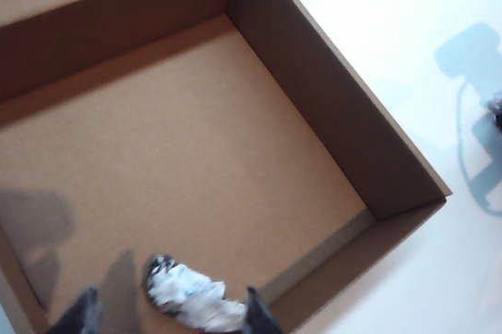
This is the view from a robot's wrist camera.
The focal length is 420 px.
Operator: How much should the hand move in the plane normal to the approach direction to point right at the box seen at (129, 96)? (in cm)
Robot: Left: 4.6cm, then down: 3.0cm.
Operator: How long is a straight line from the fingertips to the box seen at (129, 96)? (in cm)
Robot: About 19.1cm.
